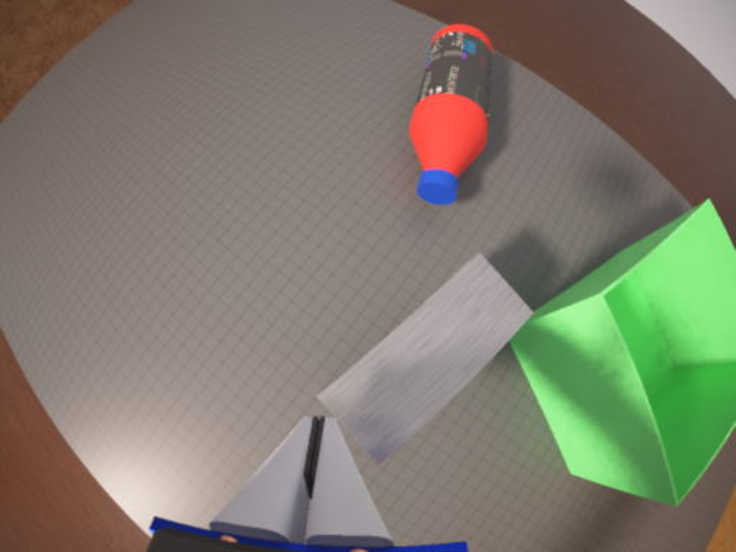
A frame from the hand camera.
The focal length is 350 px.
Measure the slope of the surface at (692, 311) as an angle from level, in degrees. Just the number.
90
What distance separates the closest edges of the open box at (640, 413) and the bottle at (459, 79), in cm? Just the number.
10.3
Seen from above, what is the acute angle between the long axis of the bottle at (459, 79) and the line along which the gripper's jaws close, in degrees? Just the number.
75
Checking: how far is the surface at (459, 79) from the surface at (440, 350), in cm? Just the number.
21.9
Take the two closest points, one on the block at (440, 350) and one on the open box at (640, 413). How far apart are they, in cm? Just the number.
2.2
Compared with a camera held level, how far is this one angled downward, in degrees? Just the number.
73
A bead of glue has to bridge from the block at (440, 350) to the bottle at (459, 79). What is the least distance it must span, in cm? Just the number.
6.4
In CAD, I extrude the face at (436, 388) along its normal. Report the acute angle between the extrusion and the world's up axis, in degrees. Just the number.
0
